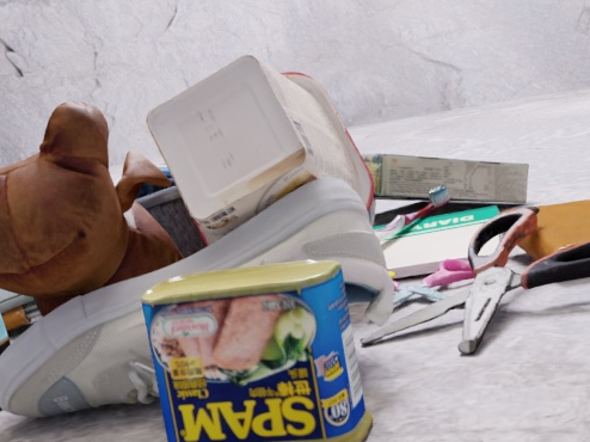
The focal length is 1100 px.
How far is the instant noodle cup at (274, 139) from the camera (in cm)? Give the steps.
Edges: (148, 114), (372, 202)
Actual span ≈ 14.8 cm
Span in the image = sqrt((372 - 148)^2 + (202 - 114)^2) = 241 px
Distance from the camera = focal length * actual span / span in the image = 1100 * 14.8 / 241 = 67.6 cm
